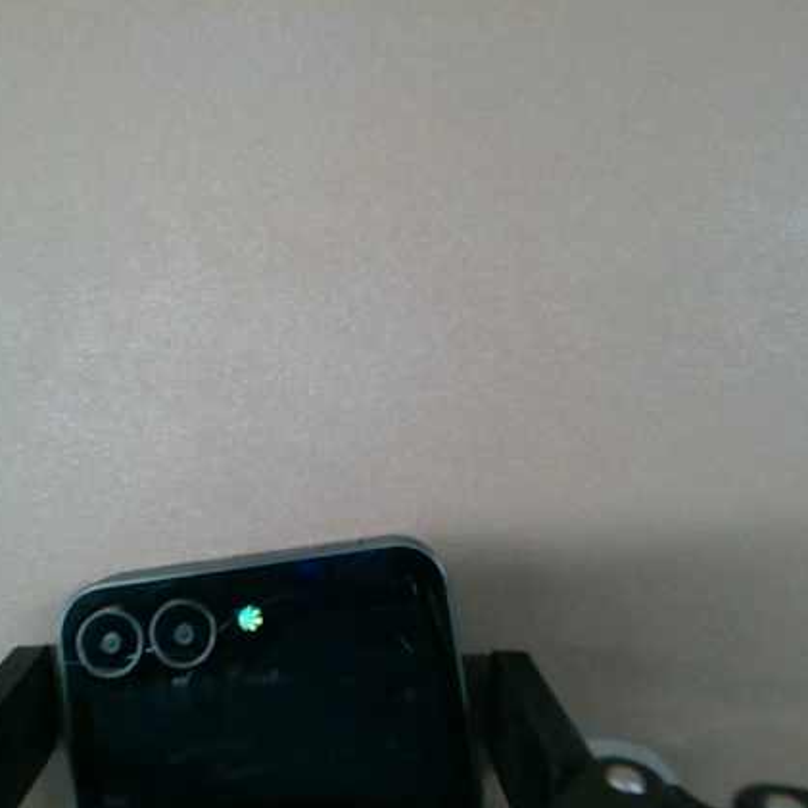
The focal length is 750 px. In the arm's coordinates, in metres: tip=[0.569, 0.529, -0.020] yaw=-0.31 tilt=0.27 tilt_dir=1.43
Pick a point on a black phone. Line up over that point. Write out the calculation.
Black phone: at (267, 703)
Going straight down, the gripper lands at: (280, 668)
Error right in the image: about 0.002 m
Error up in the image: about 0.001 m
Image right, in the arm's axes = (cos(yaw), sin(yaw)) = (cos(-0.31), sin(-0.31)) = (0.952, -0.305)
Image up, in the arm's axes = (-sin(yaw), cos(yaw)) = (0.305, 0.952)
Move = error right * image right + error up * image up = 0.002 * (0.952, -0.305) + 0.001 * (0.305, 0.952) = (0.002, 0.000) m
New position = tip + move = (0.569, 0.529) + (0.002, 0.000) = (0.571, 0.529) m
Distance to move = sqrt(0.002^2 + 0.000^2) = 0.002 m
Lined up before the move (within 0.02 m)? 0.002 < 0.02, so yes
